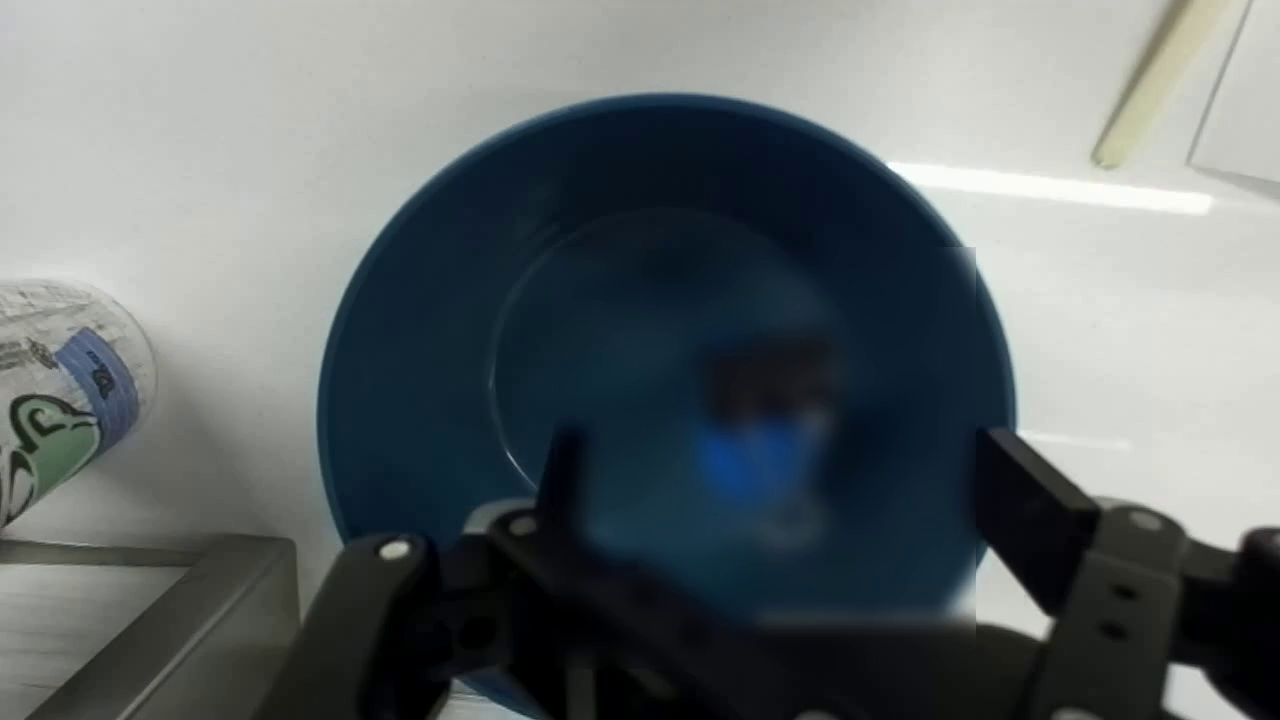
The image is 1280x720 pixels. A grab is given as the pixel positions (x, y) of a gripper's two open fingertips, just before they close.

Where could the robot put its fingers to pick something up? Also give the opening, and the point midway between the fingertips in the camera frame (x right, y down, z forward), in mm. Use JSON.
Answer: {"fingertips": [[652, 399], [838, 403]], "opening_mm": 54, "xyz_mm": [29, 11, 211]}

